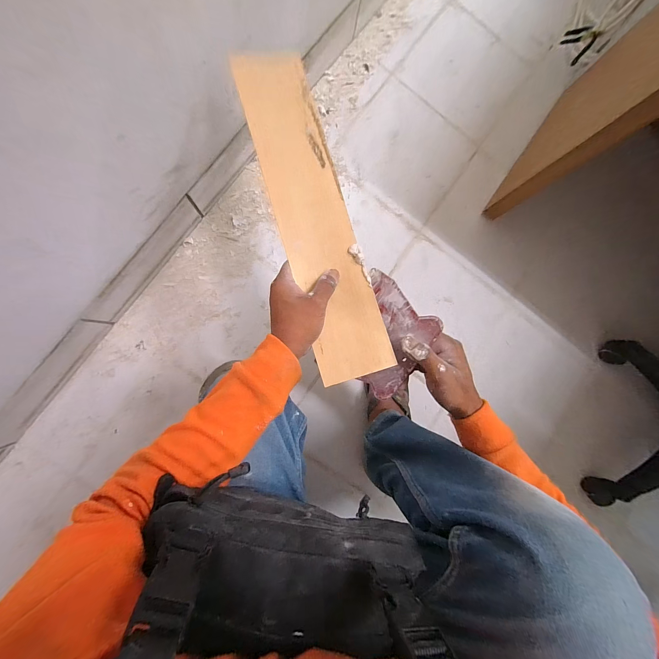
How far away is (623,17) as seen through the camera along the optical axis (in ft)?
2.33

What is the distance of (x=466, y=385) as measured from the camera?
338mm

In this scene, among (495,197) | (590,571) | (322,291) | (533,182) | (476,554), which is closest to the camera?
(590,571)

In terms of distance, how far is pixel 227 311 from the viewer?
2.103 ft

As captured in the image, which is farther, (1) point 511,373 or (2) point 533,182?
(1) point 511,373

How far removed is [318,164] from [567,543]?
0.46 meters

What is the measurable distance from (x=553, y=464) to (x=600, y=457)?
105 mm

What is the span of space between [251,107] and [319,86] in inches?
18.20

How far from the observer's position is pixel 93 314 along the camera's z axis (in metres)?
0.52

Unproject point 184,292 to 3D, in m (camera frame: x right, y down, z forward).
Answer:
(-0.327, -0.084, 0.625)

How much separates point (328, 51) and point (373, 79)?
137 mm

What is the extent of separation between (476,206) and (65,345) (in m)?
0.97

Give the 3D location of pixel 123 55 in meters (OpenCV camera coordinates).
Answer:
(-0.224, -0.299, 0.302)

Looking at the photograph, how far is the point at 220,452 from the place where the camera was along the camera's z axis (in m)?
0.29

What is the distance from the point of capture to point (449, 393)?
33.0 centimetres

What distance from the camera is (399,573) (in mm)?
221

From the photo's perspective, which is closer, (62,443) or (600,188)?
(62,443)

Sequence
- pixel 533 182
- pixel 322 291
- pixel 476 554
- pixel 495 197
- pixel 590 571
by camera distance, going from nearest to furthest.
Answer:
pixel 590 571
pixel 476 554
pixel 322 291
pixel 533 182
pixel 495 197

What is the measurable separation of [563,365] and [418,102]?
2.651 ft

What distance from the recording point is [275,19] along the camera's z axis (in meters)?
0.45

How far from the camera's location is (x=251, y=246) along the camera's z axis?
653 millimetres

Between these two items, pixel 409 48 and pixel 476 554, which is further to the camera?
pixel 409 48

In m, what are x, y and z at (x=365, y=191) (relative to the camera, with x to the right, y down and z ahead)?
(0.091, -0.347, 0.699)
